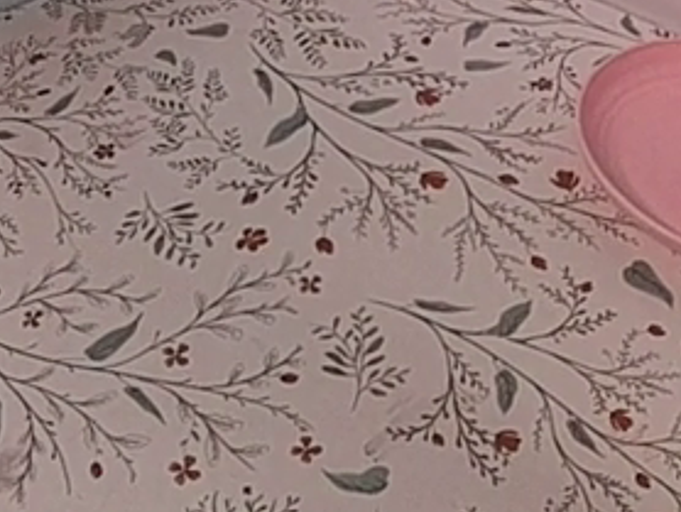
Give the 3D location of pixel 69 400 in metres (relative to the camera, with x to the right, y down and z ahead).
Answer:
(-0.131, 0.068, 0.384)

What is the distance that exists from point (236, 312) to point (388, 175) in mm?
121

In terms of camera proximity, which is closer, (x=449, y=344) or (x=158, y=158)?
(x=449, y=344)

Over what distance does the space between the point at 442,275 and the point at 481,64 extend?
0.592 ft

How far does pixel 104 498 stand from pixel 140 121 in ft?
0.838

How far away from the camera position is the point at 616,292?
15.80 inches

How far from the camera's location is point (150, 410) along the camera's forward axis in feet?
1.240

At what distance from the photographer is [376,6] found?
1.920ft

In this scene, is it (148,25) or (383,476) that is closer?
(383,476)

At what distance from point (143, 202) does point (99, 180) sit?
3.8cm

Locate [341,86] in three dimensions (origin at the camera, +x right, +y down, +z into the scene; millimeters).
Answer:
(0, -107, 524)

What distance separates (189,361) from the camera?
394mm

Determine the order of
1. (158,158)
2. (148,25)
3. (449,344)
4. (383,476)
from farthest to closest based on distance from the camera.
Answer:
(148,25)
(158,158)
(449,344)
(383,476)

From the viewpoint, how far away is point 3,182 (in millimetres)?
493

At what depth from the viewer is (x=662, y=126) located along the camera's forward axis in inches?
18.56

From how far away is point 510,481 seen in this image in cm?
34.0

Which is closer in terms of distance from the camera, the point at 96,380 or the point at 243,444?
the point at 243,444

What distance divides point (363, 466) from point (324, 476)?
17 millimetres

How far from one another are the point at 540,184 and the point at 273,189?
149 millimetres

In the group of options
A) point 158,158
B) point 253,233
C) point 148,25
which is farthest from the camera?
point 148,25

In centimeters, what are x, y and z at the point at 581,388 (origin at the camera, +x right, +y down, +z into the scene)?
(11.0, 6.0, 36.7)

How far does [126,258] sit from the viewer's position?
44.2 cm

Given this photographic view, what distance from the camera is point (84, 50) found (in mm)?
581
